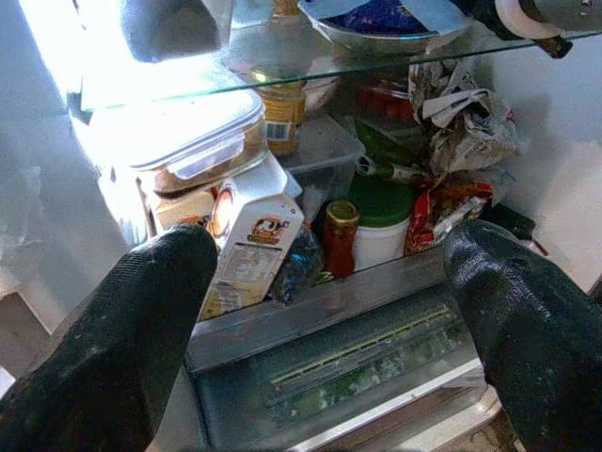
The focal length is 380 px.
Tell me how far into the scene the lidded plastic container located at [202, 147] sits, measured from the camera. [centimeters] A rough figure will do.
The depth is 33 cm.
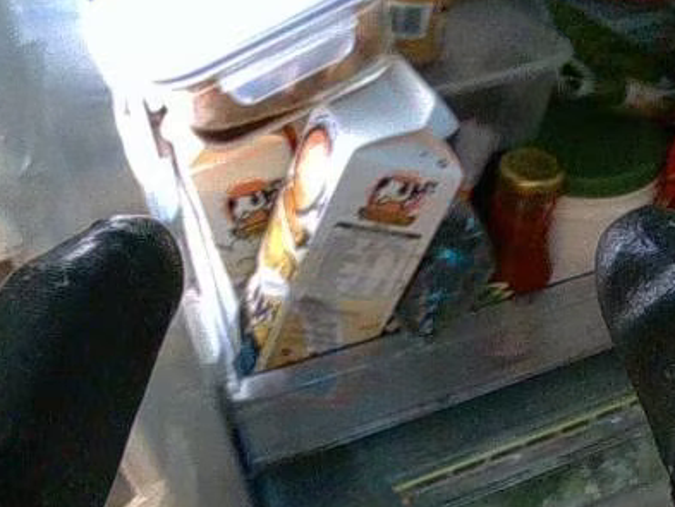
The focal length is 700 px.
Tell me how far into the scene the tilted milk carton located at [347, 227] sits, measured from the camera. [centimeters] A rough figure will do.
The depth is 37 cm.
